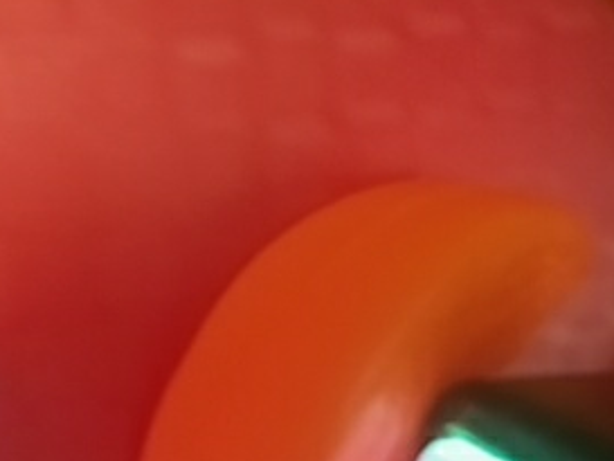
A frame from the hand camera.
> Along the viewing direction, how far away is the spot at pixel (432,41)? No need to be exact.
8 cm
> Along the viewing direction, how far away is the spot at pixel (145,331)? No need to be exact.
7 cm
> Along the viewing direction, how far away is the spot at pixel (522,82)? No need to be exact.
8 cm
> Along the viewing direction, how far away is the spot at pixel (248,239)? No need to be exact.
7 cm
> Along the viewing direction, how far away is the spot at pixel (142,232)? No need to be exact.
7 cm
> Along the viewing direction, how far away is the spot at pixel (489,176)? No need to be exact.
8 cm
